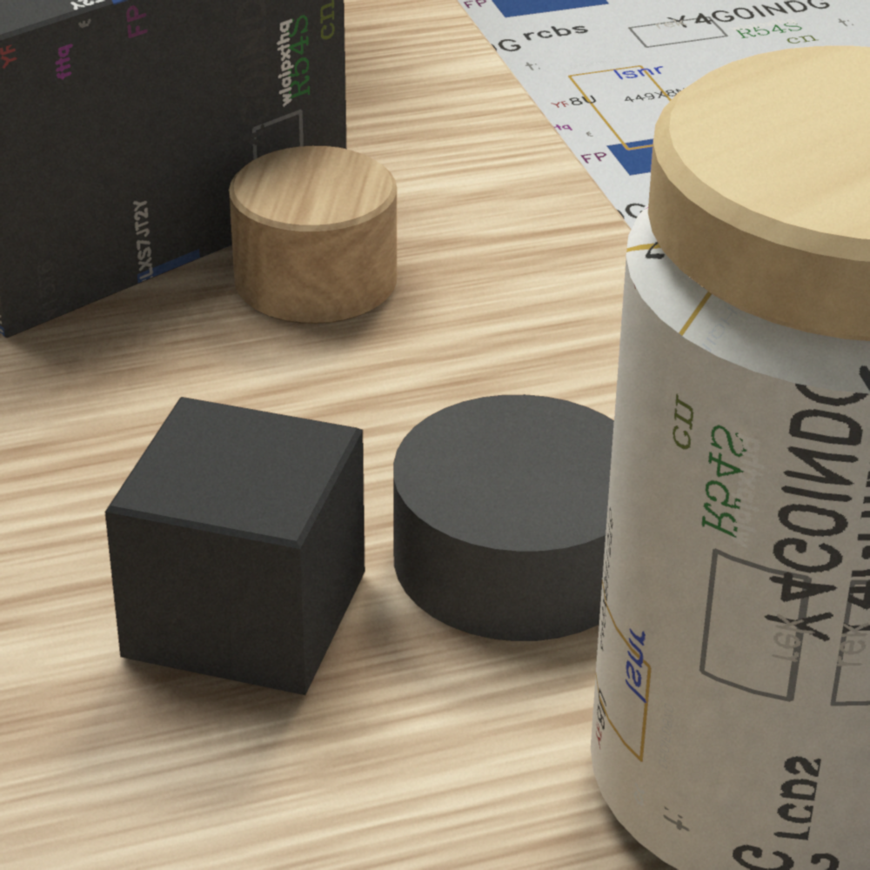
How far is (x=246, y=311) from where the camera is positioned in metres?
0.47

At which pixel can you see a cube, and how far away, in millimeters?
(238, 544), 356 millimeters

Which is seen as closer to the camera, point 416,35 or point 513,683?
point 513,683

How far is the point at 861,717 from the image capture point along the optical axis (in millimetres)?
305

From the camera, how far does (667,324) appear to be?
284 millimetres

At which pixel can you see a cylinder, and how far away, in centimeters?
(314, 234), 45.4 centimeters

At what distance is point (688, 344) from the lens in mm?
282

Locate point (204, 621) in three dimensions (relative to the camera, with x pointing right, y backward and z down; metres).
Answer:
(-0.040, -0.369, 0.032)

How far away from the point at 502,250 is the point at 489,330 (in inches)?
1.31

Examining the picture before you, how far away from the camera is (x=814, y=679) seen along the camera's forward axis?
30.1 centimetres

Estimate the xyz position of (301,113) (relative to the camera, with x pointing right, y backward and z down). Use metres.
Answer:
(-0.031, -0.489, -0.074)

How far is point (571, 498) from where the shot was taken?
0.39 metres

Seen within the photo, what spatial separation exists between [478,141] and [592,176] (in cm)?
121.8

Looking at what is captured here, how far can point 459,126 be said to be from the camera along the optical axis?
542 millimetres

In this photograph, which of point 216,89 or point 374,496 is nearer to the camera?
point 374,496

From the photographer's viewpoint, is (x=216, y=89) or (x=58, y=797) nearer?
(x=58, y=797)

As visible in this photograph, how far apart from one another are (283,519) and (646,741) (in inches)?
2.90

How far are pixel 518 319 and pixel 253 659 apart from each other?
0.13m

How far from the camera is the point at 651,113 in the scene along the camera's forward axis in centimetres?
182.8
